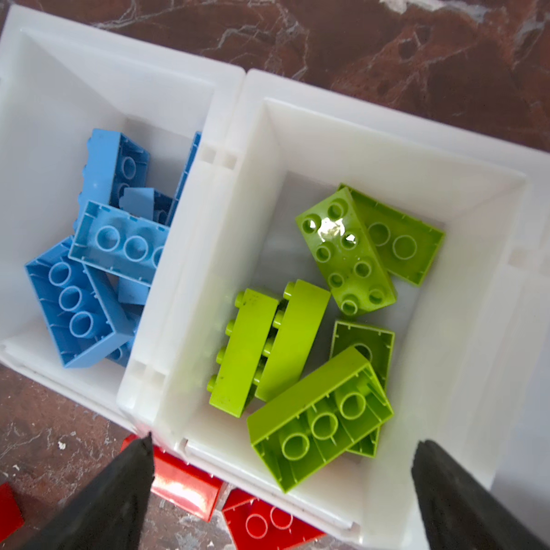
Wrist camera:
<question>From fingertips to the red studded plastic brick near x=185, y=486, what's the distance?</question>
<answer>~4.5 inches</answer>
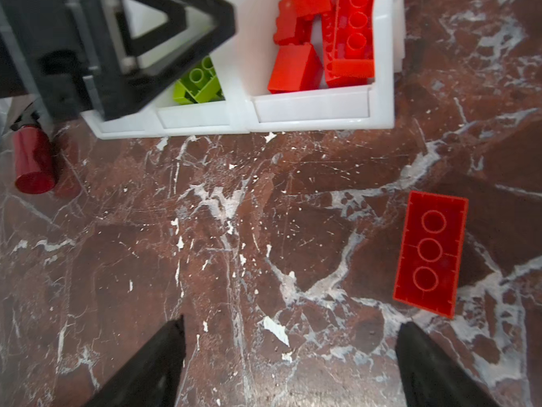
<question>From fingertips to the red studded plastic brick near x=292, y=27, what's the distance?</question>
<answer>~8.6 inches</answer>
